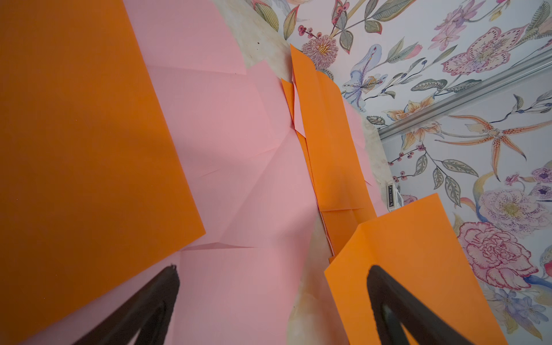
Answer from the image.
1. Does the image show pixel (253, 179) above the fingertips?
Yes
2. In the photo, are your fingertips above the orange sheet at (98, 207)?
No
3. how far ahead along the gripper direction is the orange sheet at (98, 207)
3.1 centimeters
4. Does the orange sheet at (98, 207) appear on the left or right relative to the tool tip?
Left
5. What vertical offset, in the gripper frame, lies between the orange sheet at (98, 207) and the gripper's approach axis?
Up by 1.6 centimeters
